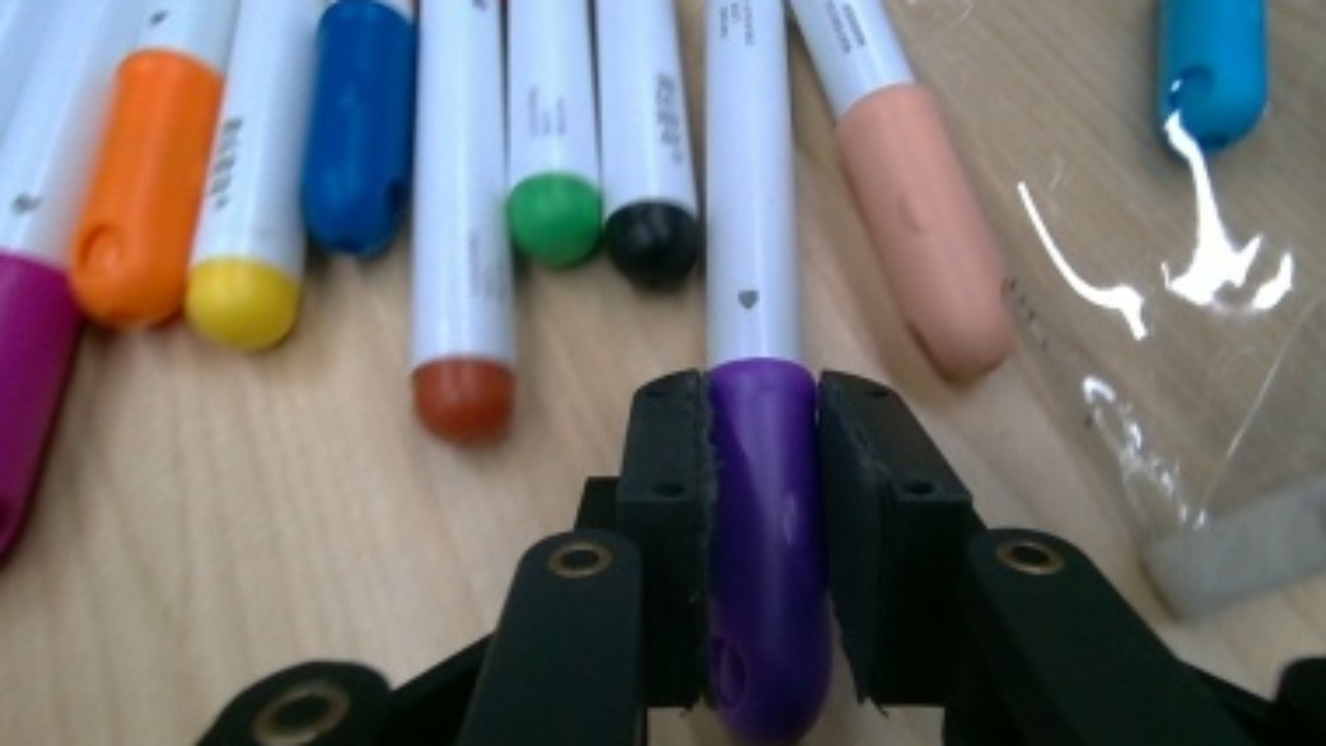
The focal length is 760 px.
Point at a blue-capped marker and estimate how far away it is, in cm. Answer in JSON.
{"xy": [358, 155], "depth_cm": 12.3}
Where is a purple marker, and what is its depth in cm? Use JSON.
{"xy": [767, 600], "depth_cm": 8.3}
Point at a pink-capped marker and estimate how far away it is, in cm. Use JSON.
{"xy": [15, 309], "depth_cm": 11.1}
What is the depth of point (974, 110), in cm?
14.7
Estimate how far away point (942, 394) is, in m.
0.12
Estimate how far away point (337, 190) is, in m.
0.12
